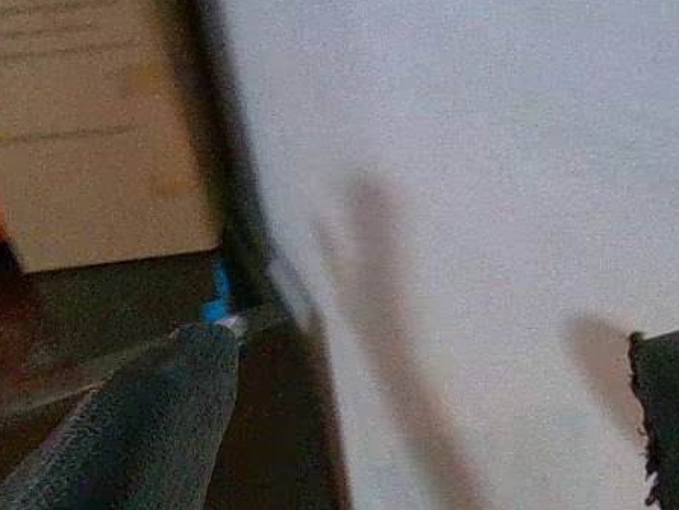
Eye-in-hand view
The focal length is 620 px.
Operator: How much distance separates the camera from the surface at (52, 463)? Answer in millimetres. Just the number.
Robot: 64
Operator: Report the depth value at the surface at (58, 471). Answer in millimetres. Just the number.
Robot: 63
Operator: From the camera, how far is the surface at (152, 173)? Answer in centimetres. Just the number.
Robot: 50.0
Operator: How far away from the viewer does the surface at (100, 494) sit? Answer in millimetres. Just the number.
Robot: 61
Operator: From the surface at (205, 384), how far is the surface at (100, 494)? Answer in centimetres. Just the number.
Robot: 2.5
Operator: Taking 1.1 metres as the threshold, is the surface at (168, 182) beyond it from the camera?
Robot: no
